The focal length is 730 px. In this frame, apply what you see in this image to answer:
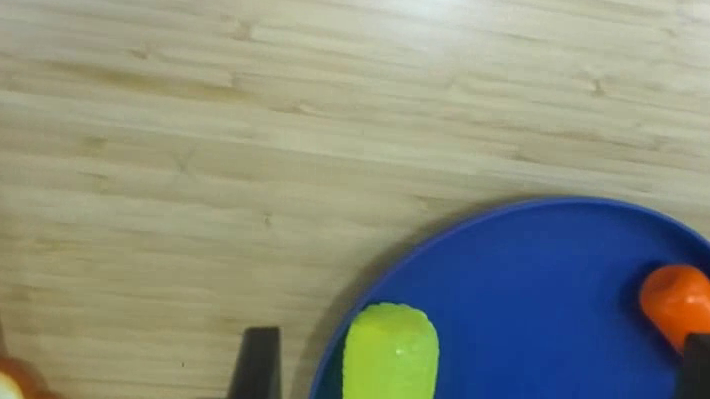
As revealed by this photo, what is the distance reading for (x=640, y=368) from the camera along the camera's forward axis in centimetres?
39.3

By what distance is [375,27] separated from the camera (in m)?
0.318

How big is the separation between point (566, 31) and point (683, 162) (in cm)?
9.1

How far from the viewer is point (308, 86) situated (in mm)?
320

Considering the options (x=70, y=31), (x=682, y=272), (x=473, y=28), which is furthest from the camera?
(x=682, y=272)

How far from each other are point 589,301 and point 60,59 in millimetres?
273

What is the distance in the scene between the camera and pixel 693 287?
348 mm

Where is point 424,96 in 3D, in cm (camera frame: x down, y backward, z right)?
(-4.5, -33.0, 3.1)

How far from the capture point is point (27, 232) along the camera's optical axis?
0.320 m

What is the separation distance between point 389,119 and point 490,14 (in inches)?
2.42

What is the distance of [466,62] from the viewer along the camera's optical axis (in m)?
0.328

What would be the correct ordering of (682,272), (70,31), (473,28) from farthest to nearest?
1. (682,272)
2. (473,28)
3. (70,31)

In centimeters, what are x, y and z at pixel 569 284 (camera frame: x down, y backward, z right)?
(4.3, -36.9, 10.8)

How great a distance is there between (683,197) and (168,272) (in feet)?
0.827

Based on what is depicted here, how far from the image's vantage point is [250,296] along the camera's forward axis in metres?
0.345

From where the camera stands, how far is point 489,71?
0.331 m

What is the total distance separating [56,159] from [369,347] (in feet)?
0.515

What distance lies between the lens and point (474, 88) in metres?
0.332

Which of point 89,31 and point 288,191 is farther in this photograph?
point 288,191

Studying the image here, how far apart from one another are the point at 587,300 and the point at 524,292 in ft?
0.115

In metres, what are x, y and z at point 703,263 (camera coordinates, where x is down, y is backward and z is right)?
(0.032, -0.368, 0.175)

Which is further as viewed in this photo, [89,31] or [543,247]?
[543,247]
